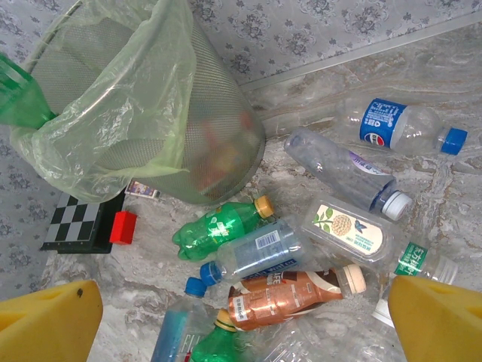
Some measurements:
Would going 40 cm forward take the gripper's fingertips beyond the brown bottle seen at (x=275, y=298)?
Yes
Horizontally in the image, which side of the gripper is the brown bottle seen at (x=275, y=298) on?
Right
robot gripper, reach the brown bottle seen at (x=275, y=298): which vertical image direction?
Down
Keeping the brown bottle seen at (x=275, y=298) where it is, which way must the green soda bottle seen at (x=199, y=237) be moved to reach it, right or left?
Right
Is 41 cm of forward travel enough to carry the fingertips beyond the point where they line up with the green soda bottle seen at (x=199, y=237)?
Yes
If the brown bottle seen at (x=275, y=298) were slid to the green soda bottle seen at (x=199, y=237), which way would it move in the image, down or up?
Up
